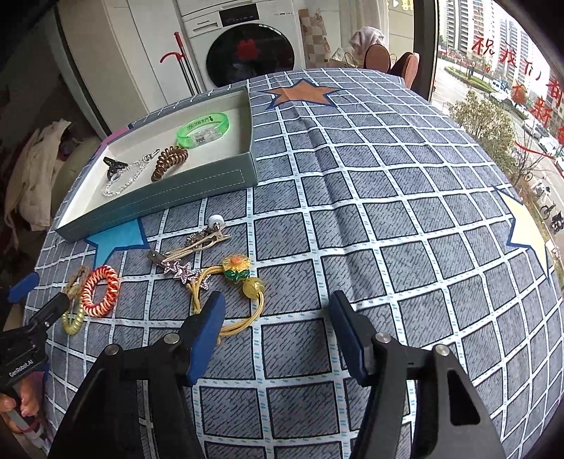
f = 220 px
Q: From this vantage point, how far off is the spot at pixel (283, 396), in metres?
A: Roughly 0.099 meters
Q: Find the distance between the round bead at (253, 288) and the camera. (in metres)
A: Roughly 0.128 meters
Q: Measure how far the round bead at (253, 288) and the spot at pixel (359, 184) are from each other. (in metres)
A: Roughly 0.121 meters
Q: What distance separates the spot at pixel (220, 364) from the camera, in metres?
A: Roughly 0.113 meters
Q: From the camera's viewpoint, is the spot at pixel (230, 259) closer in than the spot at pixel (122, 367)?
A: No
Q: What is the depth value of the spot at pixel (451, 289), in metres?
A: Roughly 0.110 meters
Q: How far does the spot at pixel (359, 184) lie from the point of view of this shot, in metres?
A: Roughly 0.170 meters
